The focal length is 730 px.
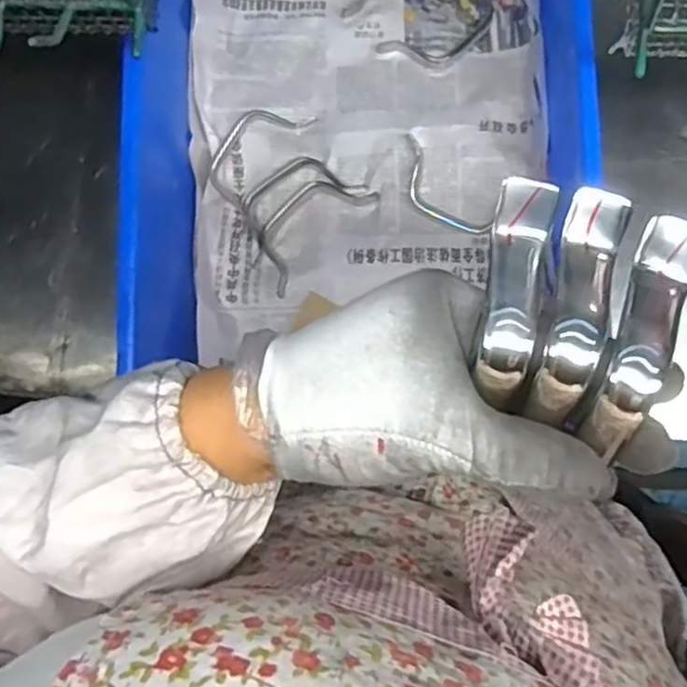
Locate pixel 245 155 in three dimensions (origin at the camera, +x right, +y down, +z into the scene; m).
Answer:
(-0.091, -0.174, 0.672)

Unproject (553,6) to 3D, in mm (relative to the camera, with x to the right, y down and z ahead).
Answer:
(175, -281, 579)

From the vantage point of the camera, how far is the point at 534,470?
0.775 feet

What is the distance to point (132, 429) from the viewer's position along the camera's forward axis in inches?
10.30

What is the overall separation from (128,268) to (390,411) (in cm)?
36.7

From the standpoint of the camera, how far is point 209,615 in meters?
0.21

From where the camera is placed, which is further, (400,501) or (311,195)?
(311,195)

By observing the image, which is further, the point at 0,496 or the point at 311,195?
the point at 311,195

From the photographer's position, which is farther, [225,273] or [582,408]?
[225,273]

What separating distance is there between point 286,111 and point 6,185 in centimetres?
32.6

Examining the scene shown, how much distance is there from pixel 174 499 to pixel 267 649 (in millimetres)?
83

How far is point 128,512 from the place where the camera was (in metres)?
0.27

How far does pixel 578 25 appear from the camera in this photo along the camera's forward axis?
0.52m

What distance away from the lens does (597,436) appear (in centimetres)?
24.1

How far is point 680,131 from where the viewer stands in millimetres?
692

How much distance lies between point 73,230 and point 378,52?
366 mm

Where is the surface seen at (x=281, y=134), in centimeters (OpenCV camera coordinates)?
(-5.7, -19.5, 67.0)

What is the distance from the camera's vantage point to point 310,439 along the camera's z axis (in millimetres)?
242

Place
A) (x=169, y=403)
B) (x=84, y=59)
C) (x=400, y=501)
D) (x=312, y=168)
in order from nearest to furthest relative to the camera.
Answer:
(x=169, y=403) → (x=400, y=501) → (x=312, y=168) → (x=84, y=59)

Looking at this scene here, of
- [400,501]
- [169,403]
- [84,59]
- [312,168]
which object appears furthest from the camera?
[84,59]

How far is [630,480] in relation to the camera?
1188 mm

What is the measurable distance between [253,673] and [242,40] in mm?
601

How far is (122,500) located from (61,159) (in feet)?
1.99
